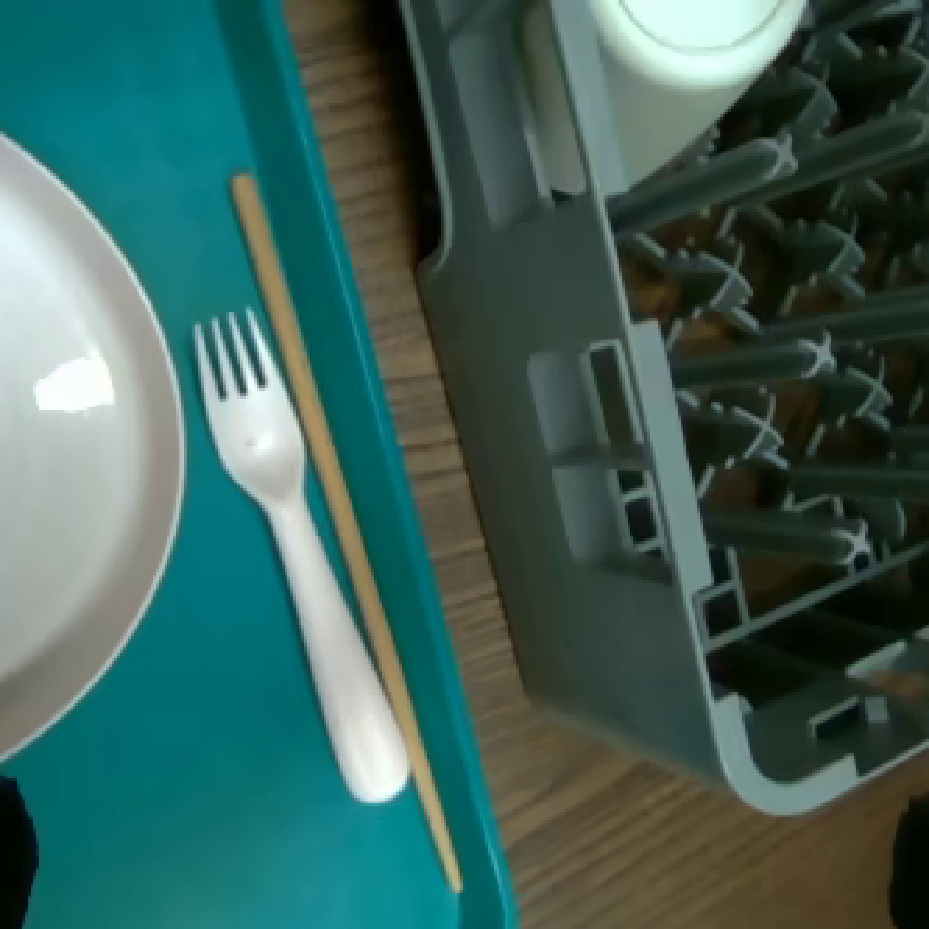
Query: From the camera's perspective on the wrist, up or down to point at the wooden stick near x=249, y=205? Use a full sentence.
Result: In this camera frame, the fingers aim at the wooden stick near x=249, y=205 once they move up.
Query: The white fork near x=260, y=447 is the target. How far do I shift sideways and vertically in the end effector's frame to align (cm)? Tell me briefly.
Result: Move 6.0 centimeters to the left and 3.1 centimeters down.
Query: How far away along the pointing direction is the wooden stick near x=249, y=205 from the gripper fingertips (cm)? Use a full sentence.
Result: Depth-wise, along the approach, the wooden stick near x=249, y=205 lies in front of the fingers by 20.3 centimeters.
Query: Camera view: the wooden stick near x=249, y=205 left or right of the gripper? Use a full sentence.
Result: The wooden stick near x=249, y=205 is positioned to the gripper's left.
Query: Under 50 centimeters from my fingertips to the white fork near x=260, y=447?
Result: yes
